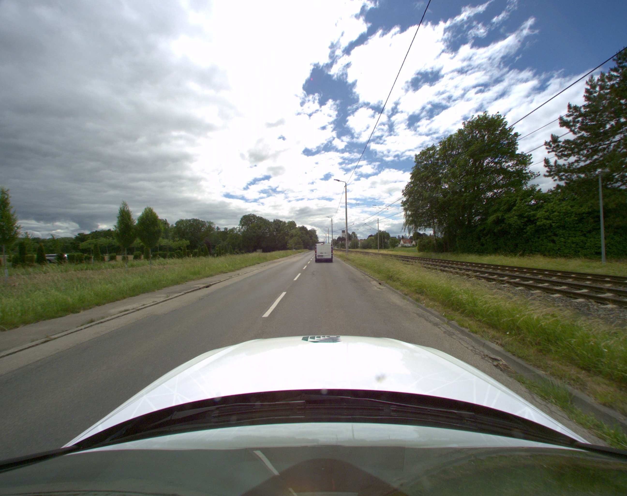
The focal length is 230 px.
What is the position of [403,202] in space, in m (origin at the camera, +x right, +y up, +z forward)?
(13.60, 6.90, 37.37)

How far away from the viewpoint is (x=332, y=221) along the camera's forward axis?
5870cm

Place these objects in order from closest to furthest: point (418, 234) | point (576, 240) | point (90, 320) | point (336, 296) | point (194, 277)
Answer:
point (90, 320) → point (336, 296) → point (194, 277) → point (576, 240) → point (418, 234)

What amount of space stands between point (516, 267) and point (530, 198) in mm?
12636

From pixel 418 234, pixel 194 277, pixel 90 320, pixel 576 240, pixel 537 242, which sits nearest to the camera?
pixel 90 320

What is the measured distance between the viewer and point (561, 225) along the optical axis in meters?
19.9

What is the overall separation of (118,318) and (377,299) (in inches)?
260

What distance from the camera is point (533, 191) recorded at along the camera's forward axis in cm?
2330

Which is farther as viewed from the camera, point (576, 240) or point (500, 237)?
point (500, 237)

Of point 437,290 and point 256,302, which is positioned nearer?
point 437,290

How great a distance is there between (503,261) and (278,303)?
20.1 metres

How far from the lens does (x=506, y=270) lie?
536 inches

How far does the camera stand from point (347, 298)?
7119 mm

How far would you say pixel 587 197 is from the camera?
59.8 feet

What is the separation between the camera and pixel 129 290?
8.17 m

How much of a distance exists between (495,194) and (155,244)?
37.7m

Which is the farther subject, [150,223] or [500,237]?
[500,237]

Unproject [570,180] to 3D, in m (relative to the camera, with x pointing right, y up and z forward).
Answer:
(23.29, 6.00, 21.62)

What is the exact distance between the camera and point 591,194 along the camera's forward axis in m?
18.0

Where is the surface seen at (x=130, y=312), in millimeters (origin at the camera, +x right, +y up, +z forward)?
(-4864, -1683, 6088)

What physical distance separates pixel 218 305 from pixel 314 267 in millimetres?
11303

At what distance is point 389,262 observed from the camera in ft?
32.5

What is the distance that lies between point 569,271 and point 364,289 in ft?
36.1
